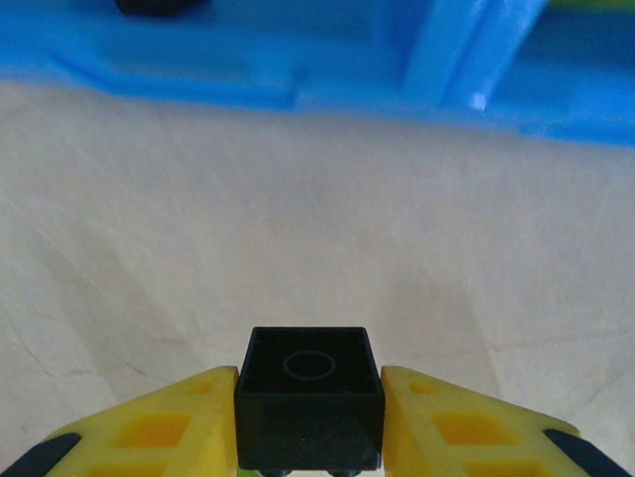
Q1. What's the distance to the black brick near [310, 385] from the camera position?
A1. 0.090 m

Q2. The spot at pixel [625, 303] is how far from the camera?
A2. 0.187 m

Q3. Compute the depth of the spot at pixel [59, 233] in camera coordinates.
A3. 0.172 m

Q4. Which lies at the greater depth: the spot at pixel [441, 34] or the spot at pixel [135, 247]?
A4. the spot at pixel [135, 247]

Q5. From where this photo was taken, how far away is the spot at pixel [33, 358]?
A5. 0.177 m

